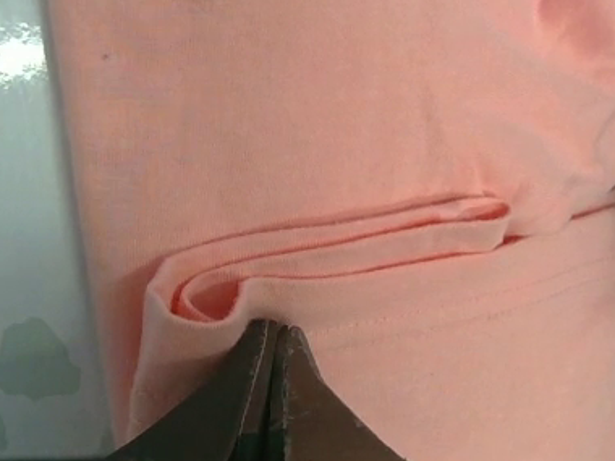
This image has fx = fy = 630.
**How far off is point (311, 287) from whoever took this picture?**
147mm

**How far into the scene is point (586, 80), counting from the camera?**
189mm

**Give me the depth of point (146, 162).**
127mm

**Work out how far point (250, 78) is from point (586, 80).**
112mm

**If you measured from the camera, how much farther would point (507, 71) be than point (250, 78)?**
39mm

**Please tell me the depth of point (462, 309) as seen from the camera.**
181mm

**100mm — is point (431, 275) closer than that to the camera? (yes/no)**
No

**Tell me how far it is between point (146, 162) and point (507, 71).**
103mm

